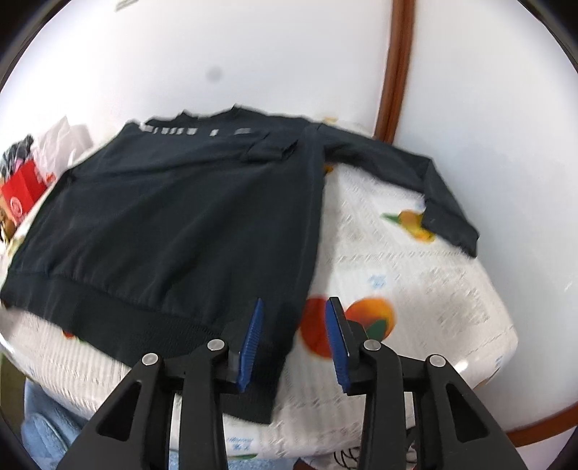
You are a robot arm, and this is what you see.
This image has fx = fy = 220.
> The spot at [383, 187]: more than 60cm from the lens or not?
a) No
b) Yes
a) No
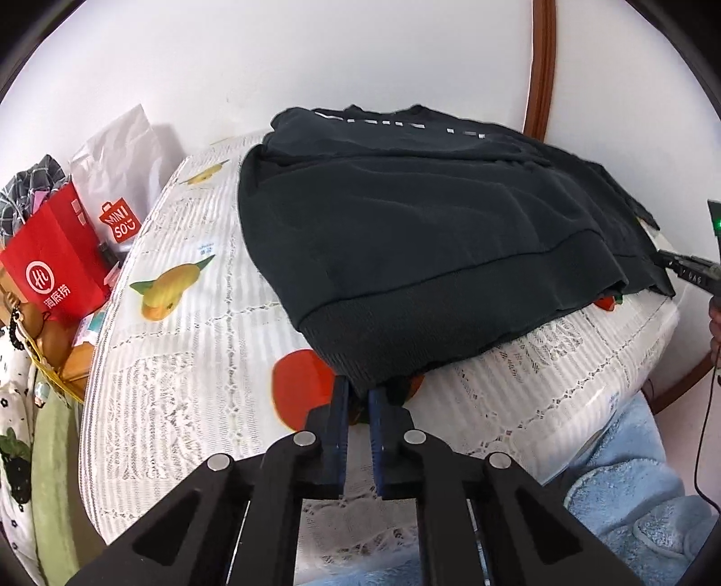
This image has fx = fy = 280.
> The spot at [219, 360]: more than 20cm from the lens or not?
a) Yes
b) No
b) No
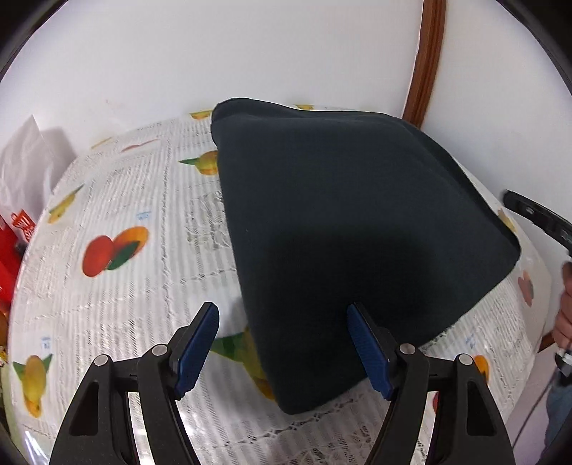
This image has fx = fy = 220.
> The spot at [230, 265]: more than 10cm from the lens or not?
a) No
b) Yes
b) Yes
